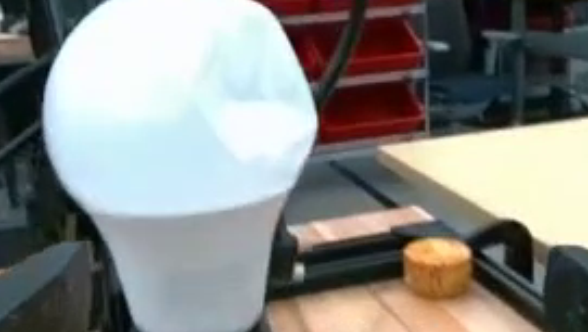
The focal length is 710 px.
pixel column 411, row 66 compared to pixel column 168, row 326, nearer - Pixel column 168, row 326
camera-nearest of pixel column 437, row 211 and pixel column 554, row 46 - Pixel column 437, row 211
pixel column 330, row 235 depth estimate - 0.79 metres
